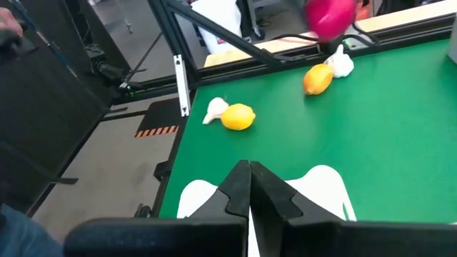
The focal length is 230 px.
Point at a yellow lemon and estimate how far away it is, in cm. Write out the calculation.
Position in the image: (318, 78)
Endpoints: (305, 92), (330, 67)
Size in pixels = sqrt((330 - 305)^2 + (92 - 67)^2) = 35 px
Real size ≈ 7.2 cm
Depth = focal length * real size / size in pixels = 230 * 7.2 / 35 = 47.3 cm
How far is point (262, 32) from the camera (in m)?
2.66
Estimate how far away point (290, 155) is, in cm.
39.7
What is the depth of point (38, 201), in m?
1.76
